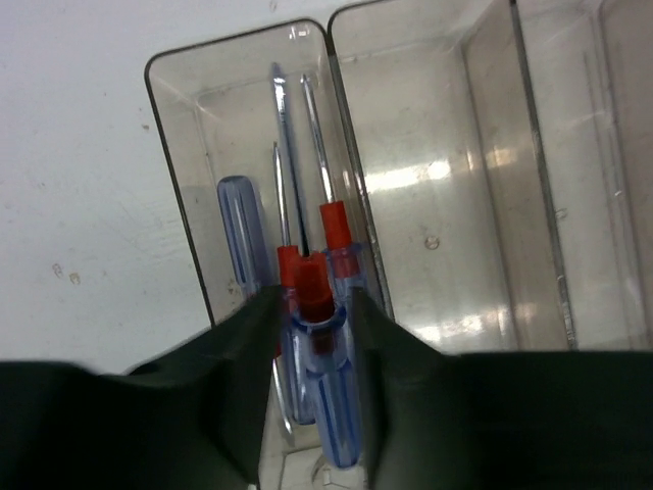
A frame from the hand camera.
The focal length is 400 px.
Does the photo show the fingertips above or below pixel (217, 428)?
Above.
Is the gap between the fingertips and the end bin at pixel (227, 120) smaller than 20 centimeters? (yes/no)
Yes.
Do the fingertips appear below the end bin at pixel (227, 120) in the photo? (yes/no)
Yes.
